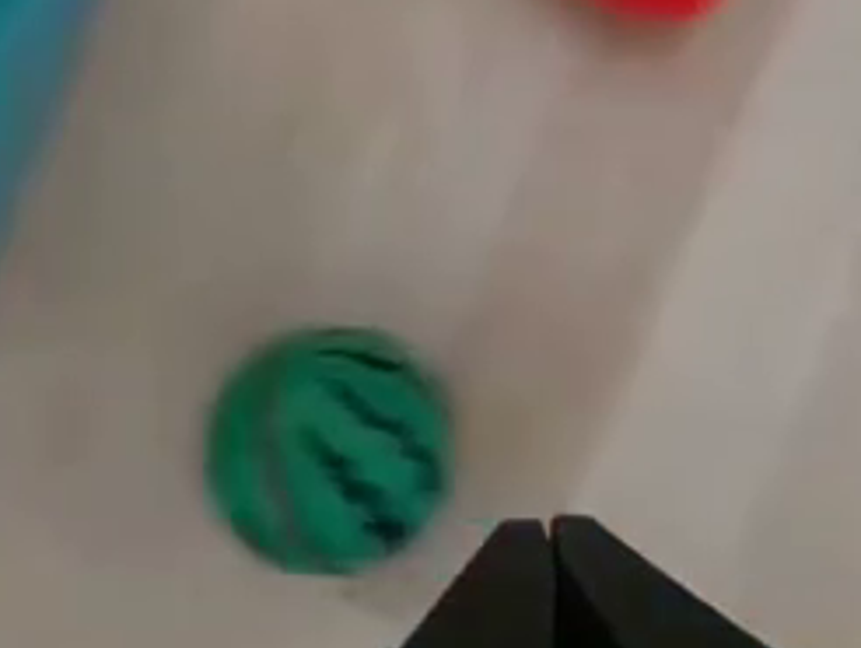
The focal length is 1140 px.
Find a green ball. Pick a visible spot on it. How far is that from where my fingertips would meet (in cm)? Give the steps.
Where the fingertips would meet: at (540, 566), depth ~ 10.9 cm
Green ball: at (327, 446), depth ~ 25.9 cm
Forward = object depth - fingertip depth = 25.9 - 10.9 = 15.0 cm
Right of the fingertips ~ -3.4 cm
Down from the fingertips ~ -0.2 cm
Distance = sqrt(forward**2 + right**2 + down**2) = sqrt(15.0**2 + (-3.4)**2 + (-0.2)**2) = 15.4 cm
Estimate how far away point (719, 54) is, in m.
0.305
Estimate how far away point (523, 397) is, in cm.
31.4
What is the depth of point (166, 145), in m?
0.309
